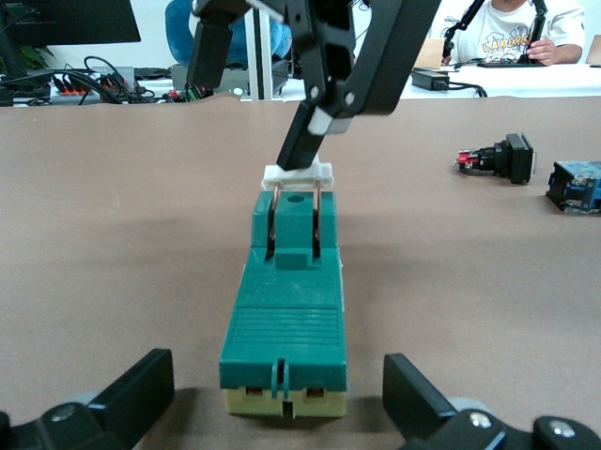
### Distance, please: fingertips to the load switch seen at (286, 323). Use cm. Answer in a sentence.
Measured from the fingertips, the load switch seen at (286, 323) is 4.3 cm away.

